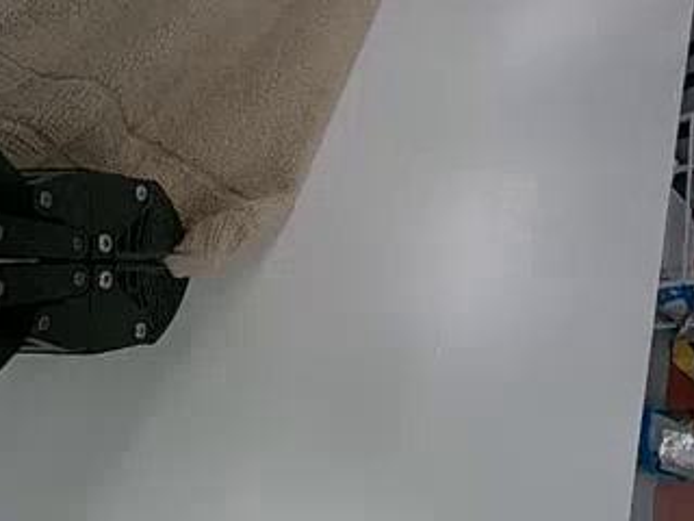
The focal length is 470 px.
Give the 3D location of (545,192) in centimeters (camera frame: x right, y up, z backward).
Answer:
(15.3, 5.3, -36.4)

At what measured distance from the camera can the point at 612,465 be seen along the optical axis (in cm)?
34.4

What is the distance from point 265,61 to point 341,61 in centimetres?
5.0

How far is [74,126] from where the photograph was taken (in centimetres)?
18.7

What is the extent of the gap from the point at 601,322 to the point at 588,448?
0.319 ft

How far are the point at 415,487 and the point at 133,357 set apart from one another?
16.0 cm

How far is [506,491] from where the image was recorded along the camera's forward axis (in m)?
0.285

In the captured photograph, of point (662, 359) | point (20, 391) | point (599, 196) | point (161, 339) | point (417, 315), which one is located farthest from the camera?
point (662, 359)

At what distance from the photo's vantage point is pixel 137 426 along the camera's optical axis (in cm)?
19.0

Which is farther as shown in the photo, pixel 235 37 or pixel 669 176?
pixel 669 176

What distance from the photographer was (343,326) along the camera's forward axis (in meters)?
0.248

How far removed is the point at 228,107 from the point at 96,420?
152mm

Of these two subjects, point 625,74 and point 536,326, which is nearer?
point 536,326

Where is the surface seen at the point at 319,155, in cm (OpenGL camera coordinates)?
(-1.5, 5.8, -26.1)

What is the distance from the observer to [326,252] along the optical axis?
25.1 centimetres

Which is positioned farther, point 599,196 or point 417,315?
point 599,196

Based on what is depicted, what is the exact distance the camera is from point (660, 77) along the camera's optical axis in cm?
51.8

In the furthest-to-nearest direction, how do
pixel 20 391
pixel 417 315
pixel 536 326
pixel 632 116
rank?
pixel 632 116 > pixel 536 326 > pixel 417 315 > pixel 20 391

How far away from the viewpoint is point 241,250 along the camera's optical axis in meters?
0.227

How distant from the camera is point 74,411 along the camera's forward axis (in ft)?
0.590

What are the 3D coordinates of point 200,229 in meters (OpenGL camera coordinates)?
(-0.065, 0.014, -0.208)

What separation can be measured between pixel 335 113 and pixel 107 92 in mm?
121

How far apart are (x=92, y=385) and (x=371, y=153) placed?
0.617 feet
